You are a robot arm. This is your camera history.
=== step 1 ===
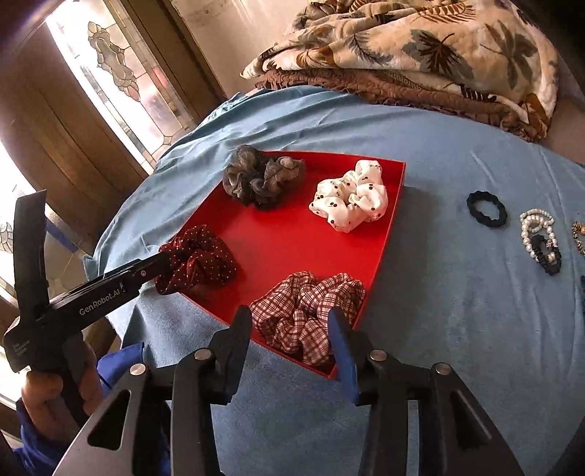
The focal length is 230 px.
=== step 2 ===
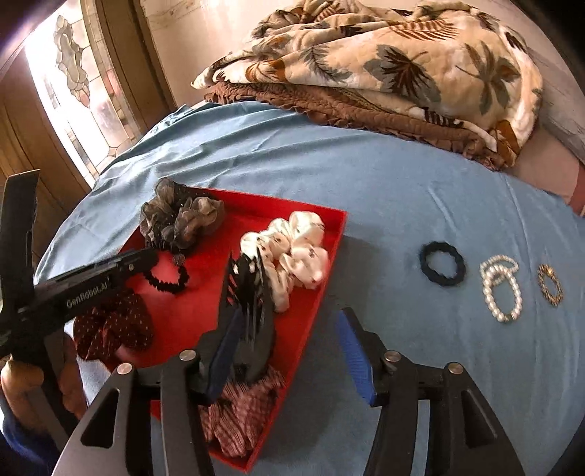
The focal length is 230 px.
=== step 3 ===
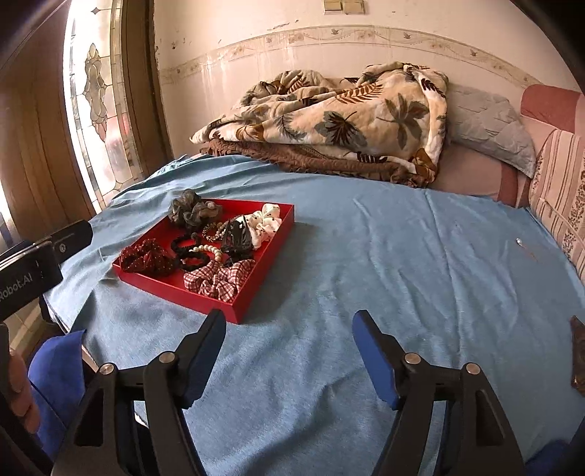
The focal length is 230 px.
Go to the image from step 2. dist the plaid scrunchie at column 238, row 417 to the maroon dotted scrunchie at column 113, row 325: 13.9 cm.
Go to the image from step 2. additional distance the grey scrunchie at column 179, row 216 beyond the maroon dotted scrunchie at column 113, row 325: 6.2 cm.
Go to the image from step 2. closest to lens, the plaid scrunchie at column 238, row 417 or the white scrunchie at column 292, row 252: The plaid scrunchie.
